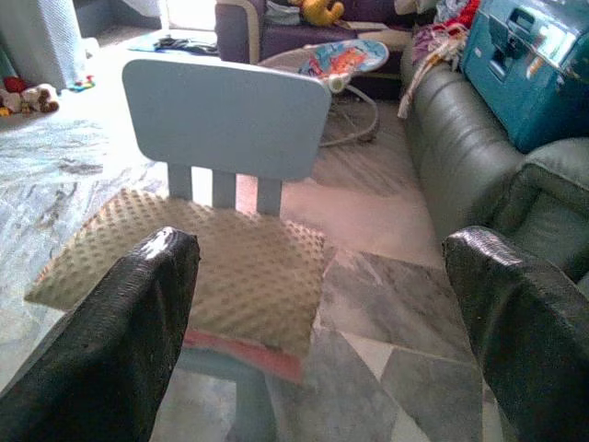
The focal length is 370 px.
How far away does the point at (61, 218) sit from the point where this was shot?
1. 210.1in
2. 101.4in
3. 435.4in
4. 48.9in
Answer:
4
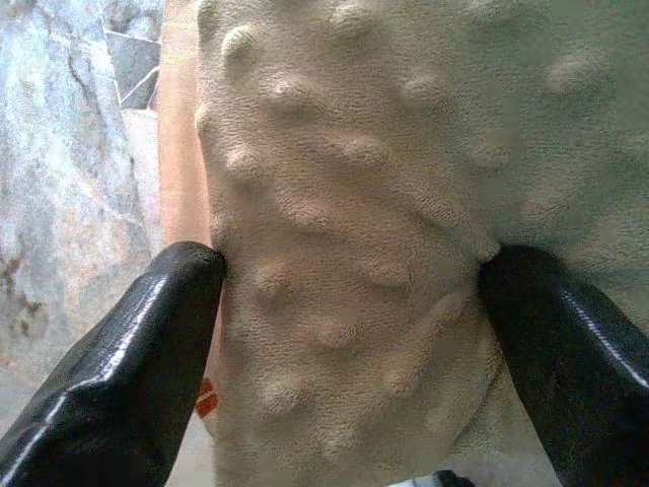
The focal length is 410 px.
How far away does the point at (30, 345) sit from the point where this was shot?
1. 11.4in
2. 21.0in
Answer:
2
